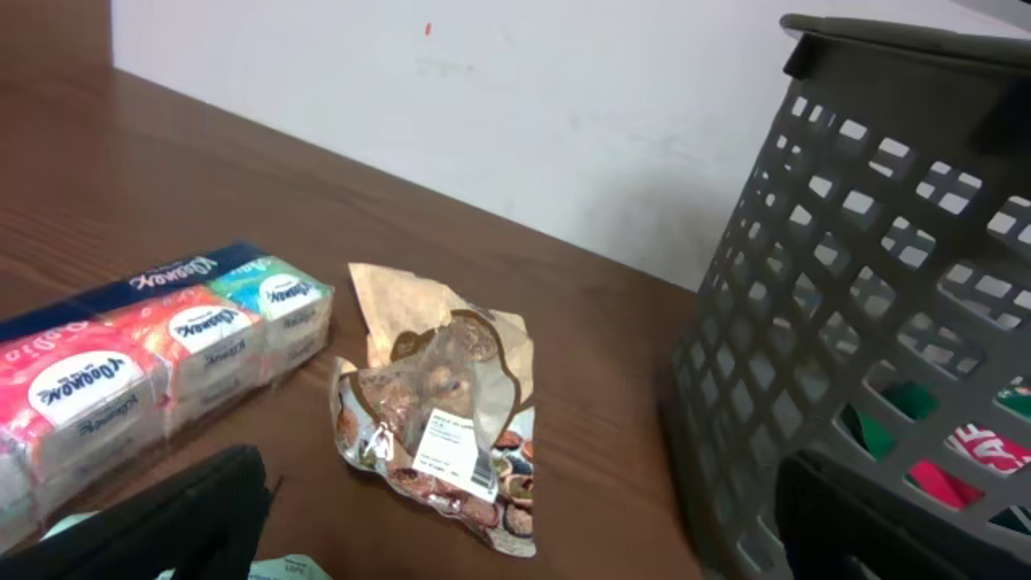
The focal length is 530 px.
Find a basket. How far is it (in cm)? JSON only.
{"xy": [852, 323], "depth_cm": 21.2}
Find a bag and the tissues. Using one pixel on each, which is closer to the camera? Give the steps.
Bag: pixel (443, 421), depth ≈ 29.6 cm
Tissues: pixel (145, 363), depth ≈ 22.4 cm
Comparison: 22.4 < 29.6
Closer to the camera: tissues
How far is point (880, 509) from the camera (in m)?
0.07
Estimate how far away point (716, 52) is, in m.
0.51
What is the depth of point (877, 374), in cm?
20.2
